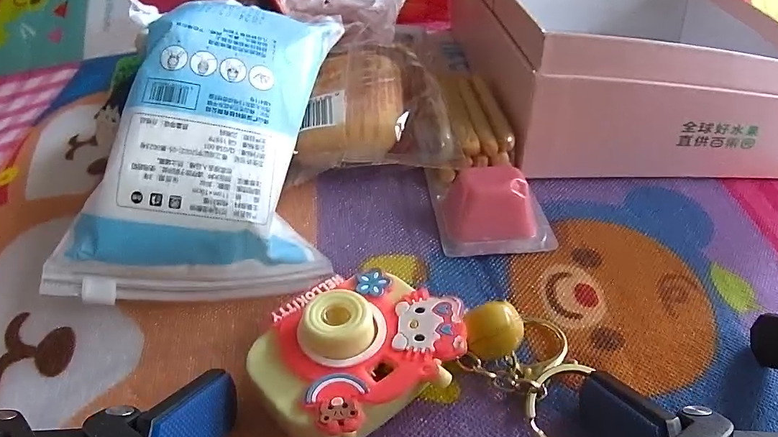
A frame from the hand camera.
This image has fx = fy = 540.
(1) Suppose the camera faces due south. Is the blue packet at (182, 218) on the west or east side of the small pink block at (485, 205)?
Solution: east
(2) Which side of the blue packet at (182, 218), right or left, should a spoon go if it must sit between the blue packet at (182, 218) and the small pink block at (485, 205) in the picture?
Solution: right
